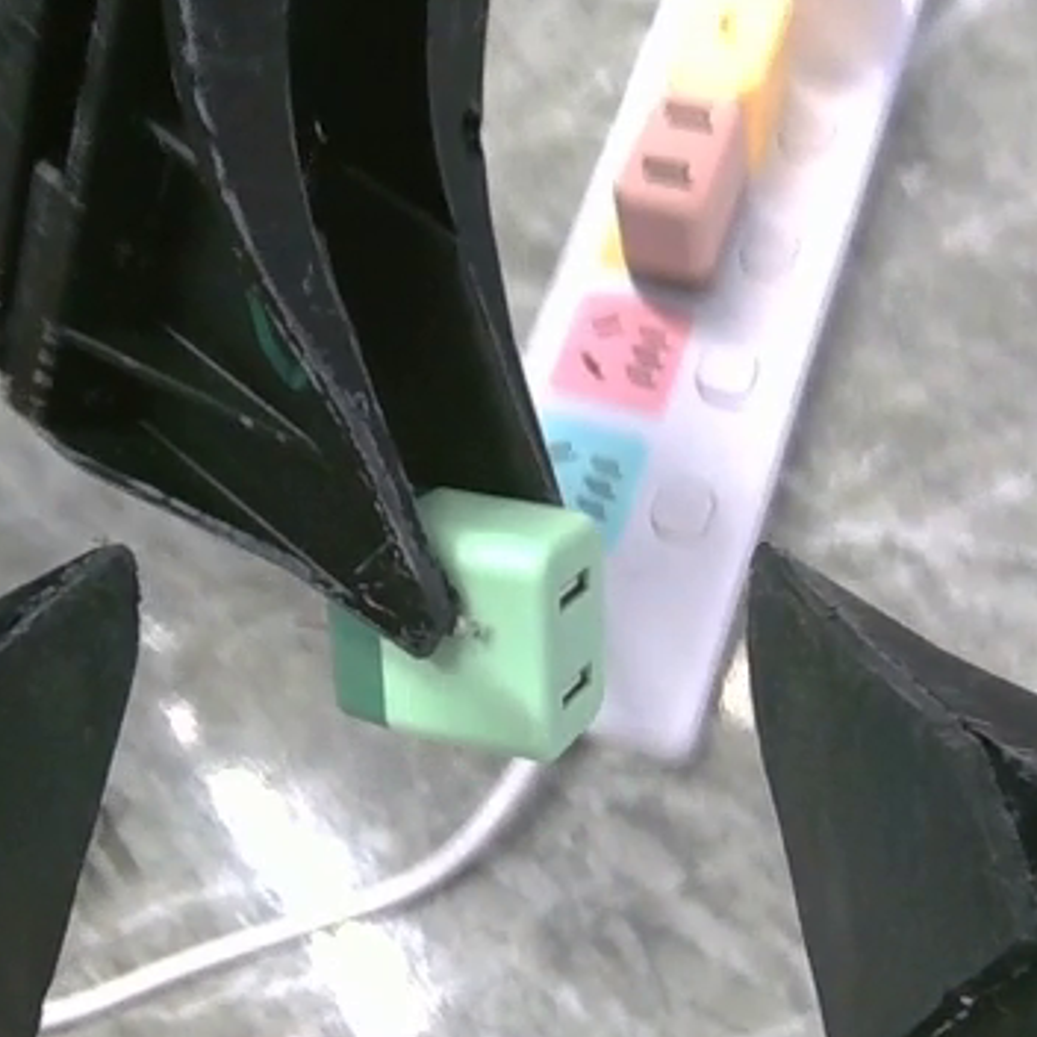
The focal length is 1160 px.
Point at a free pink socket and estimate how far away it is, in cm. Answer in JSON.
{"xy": [620, 357], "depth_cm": 33.3}
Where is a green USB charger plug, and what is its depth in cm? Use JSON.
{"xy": [508, 687], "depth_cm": 19.3}
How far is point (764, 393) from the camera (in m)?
0.318
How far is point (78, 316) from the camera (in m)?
0.188
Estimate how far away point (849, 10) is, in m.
0.328
